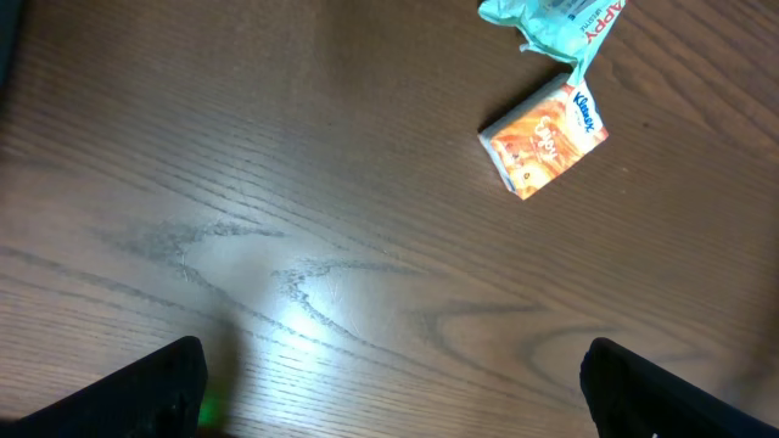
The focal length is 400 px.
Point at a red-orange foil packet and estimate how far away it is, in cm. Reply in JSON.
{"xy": [550, 129], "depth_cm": 25.7}
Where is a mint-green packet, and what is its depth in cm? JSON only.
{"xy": [564, 26], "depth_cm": 23.0}
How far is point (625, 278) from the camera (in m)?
0.34
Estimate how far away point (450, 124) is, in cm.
27.4
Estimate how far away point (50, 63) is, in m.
0.23
